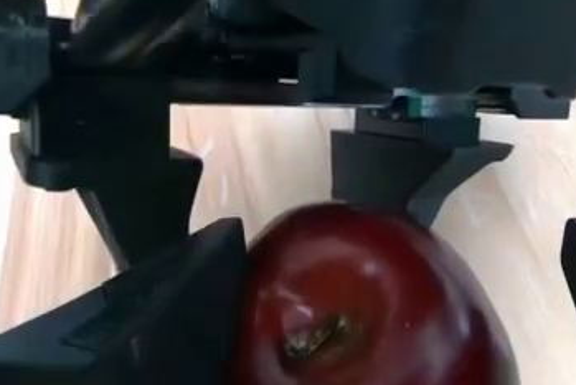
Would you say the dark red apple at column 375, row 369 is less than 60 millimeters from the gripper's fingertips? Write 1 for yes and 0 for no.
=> 1
